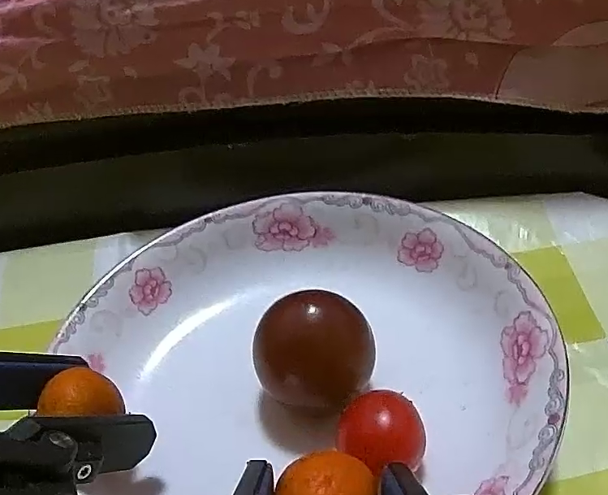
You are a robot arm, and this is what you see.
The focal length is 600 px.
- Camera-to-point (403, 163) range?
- roughly 0.287 m
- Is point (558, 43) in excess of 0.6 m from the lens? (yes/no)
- no
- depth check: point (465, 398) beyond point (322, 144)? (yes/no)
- no
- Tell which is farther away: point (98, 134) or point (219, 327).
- point (98, 134)
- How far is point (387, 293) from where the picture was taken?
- roughly 0.243 m
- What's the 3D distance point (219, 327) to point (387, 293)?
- roughly 0.070 m
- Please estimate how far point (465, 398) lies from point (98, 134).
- roughly 0.220 m
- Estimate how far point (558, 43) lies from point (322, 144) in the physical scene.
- roughly 0.123 m
